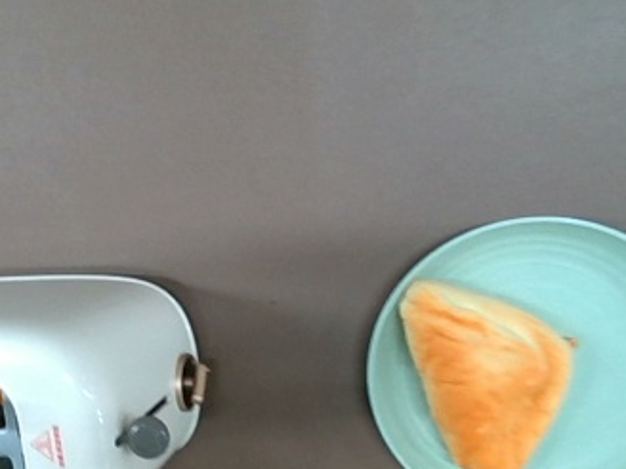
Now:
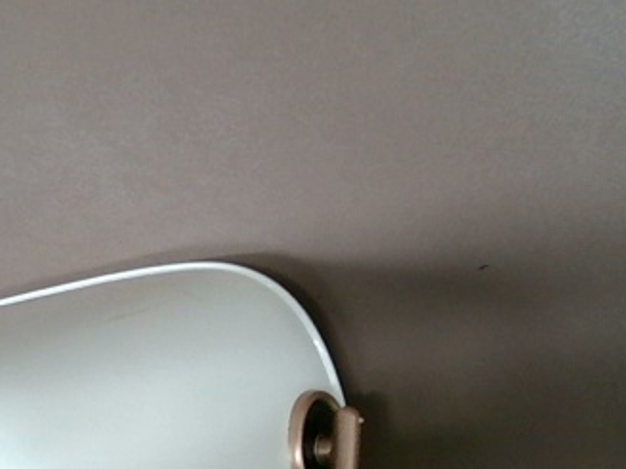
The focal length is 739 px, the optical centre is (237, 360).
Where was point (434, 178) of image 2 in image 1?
[256, 257]
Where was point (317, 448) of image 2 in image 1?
[186, 382]
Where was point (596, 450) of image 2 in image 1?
[313, 396]
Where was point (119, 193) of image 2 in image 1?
[80, 227]
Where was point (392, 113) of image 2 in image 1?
[240, 222]
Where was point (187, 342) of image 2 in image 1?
[135, 322]
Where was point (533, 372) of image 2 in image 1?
[290, 356]
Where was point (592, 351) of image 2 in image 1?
[316, 349]
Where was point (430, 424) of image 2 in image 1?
[238, 377]
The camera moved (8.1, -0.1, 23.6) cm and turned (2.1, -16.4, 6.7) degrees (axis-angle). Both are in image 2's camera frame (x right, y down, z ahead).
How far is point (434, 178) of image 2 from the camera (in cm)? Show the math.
Same point in image 1: (256, 257)
Lens distortion: small
Corrected for the turn = (256, 257) rotated by (-2.1, 16.4, -6.7) degrees = (463, 266)
Shift in y = 266 − 178 = 88 px
Pixels from centre = 266 − 360 = -94 px
Depth = (focal length × move down − pixels from centre × move ahead) / shift = (739 × (-0.1) − (-94) × 23.6) / 88 = (-73.9 − (-2218.4)) / 88 = 2144.5 / 88 = 24.4 cm
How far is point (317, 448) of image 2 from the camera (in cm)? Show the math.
Same point in image 1: (186, 382)
Lens distortion: small
Corrected for the turn = (186, 382) rotated by (-2.1, 16.4, -6.7) degrees = (404, 403)
Shift in x = 404 − 317 = 87 px
Pixels from centre = 404 − 237 = 167 px
Depth = (focal length × move right − pixels from centre × move ahead) / shift = (739 × 8.1 − 167 × 23.6) / 87 = (5985.9 − 3941.2) / 87 = 2044.7 / 87 = 23.5 cm
